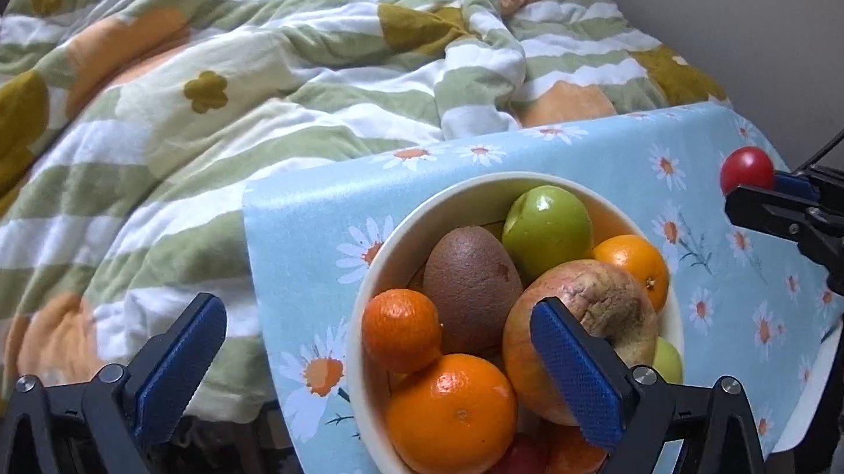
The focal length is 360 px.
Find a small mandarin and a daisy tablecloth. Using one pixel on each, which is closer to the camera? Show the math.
Small mandarin: pixel (402, 331), depth ~ 13.4 cm
Daisy tablecloth: pixel (301, 211), depth ~ 21.5 cm
Compare the depths: 13.4 < 21.5
Answer: small mandarin
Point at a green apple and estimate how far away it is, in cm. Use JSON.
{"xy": [547, 229], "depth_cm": 15.9}
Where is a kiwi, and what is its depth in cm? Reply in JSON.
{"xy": [471, 287], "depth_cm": 15.4}
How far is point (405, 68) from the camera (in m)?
0.559
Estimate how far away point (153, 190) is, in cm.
42.0
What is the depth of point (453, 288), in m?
0.156
